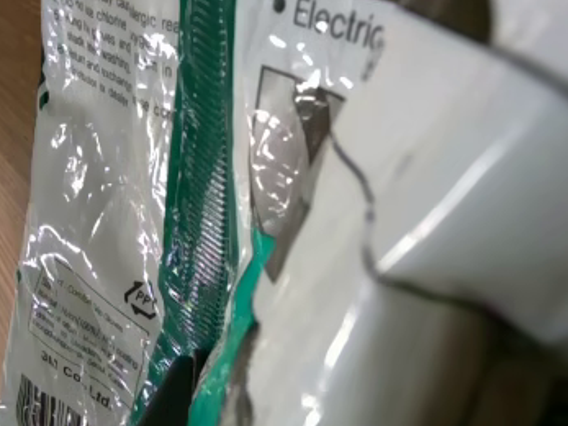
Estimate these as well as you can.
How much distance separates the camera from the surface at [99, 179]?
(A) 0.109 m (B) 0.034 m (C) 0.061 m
(A)

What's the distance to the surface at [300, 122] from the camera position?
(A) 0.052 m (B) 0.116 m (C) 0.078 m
(C)

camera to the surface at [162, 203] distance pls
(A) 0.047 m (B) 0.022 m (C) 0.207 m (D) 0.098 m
(D)

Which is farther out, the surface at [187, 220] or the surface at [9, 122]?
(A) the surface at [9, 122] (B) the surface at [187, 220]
(A)

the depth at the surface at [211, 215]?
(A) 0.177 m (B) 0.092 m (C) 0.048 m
(B)

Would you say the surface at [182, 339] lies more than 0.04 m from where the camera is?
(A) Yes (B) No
(A)

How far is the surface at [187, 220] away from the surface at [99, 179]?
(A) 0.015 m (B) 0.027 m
(B)

